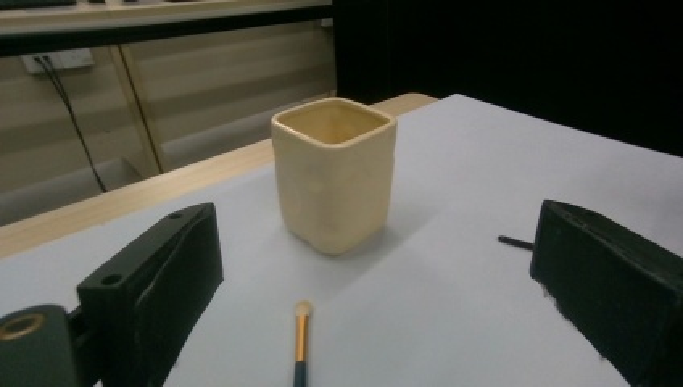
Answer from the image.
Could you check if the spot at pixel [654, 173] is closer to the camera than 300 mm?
no
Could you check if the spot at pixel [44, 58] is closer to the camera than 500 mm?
no
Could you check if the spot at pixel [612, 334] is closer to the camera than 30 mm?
no
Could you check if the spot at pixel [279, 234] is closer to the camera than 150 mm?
no
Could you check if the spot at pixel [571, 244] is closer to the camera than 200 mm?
yes
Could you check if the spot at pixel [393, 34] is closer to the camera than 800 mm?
no
